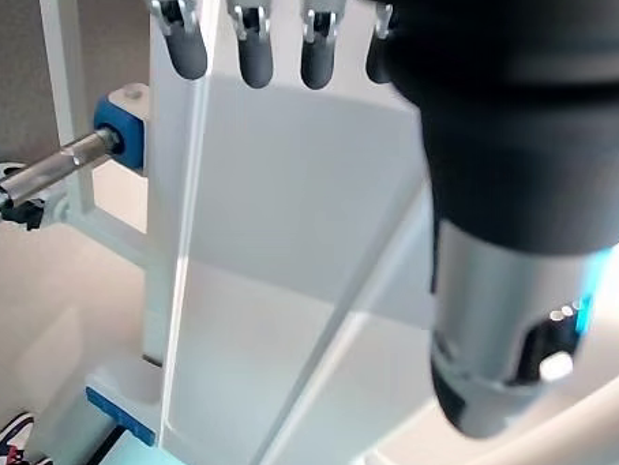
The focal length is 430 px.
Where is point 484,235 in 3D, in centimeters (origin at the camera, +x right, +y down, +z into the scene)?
(2.7, 0.0, 6.6)

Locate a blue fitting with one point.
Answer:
(120, 132)

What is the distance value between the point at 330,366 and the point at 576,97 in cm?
25.4

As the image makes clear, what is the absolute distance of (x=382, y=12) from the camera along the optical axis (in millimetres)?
130

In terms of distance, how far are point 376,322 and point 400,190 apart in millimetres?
84

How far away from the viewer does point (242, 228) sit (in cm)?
25.9

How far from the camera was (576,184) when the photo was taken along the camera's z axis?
5.6cm

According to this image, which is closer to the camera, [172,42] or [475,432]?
[475,432]

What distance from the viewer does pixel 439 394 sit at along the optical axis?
0.096 m

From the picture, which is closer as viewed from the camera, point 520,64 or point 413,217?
point 520,64

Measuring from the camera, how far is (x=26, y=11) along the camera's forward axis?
0.556 meters

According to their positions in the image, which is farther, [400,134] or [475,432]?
[400,134]

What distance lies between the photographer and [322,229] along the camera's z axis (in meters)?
0.233

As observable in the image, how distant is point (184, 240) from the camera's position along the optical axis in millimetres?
285

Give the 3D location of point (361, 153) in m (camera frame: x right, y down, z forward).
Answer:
(0.025, -0.037, 0.203)

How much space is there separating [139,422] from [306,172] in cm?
39.2

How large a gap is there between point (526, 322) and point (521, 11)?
4.8 centimetres

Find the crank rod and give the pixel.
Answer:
(47, 176)

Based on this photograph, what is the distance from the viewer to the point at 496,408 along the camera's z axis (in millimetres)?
86
